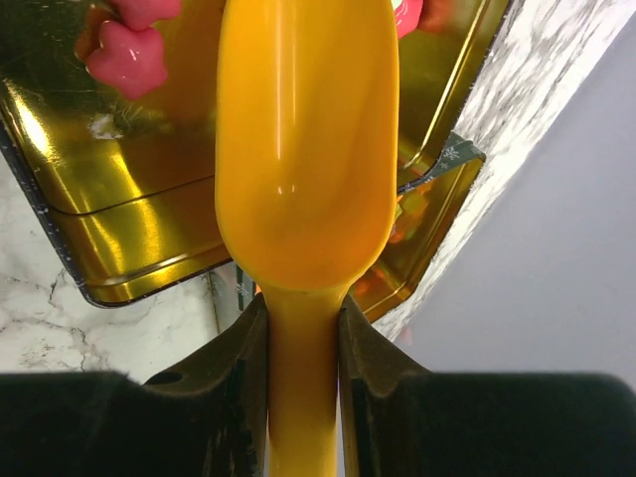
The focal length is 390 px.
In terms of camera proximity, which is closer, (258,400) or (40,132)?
(258,400)

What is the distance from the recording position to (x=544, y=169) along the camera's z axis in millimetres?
500

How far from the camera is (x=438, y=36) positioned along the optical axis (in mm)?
176

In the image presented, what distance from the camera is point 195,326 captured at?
0.27m

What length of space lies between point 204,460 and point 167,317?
19.8 cm

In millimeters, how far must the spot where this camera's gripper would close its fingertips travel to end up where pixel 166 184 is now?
78

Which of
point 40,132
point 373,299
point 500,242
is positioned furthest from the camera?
point 500,242

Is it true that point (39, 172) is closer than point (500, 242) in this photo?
Yes

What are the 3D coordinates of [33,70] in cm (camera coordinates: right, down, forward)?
(-8.5, -5.1, 11.4)

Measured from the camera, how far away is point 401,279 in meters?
0.36

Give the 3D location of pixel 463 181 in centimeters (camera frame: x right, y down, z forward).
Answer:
(9.8, -4.1, 26.6)

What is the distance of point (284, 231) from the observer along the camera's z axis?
13.2 centimetres

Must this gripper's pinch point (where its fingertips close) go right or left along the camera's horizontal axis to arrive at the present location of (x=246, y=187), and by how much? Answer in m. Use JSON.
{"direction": "left", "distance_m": 0.019}

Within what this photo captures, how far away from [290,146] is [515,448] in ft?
0.40

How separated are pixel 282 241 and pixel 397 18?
0.375ft

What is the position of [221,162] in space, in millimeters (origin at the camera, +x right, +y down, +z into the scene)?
(-32, -25, 125)

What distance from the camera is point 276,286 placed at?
0.384 ft

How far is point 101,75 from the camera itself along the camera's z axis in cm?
11.4

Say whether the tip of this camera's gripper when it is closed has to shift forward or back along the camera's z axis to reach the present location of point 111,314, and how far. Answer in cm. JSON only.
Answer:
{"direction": "forward", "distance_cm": 6.2}

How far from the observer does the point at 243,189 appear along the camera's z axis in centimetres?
13.0

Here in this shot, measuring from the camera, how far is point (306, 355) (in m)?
0.12

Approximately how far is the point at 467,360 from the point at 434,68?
59.4 centimetres

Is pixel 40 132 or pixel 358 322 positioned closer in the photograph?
pixel 358 322

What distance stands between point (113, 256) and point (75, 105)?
52mm

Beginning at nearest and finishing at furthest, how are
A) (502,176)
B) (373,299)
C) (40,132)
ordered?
1. (40,132)
2. (373,299)
3. (502,176)

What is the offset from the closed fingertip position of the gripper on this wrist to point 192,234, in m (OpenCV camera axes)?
(-0.045, -0.022, 0.003)
